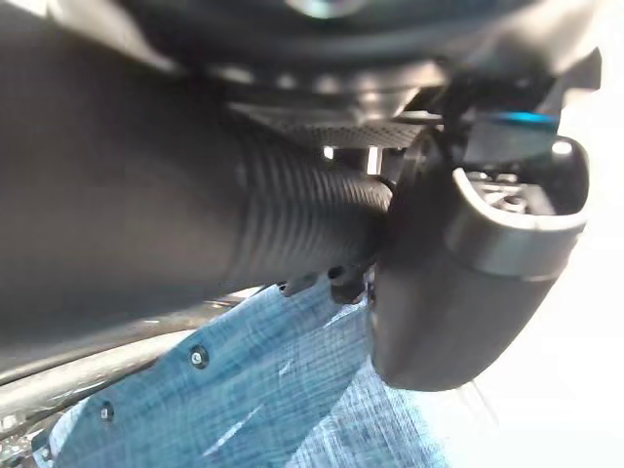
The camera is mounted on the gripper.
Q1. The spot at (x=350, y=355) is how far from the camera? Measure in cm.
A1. 14.7 centimeters

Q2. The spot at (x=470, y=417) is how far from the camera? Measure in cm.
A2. 13.7 centimeters

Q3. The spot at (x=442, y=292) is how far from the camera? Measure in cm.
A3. 6.2 centimeters

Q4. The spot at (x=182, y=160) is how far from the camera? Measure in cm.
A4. 4.1 centimeters

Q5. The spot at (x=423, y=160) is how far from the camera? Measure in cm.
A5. 6.2 centimeters

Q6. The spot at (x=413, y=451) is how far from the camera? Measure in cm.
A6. 13.2 centimeters

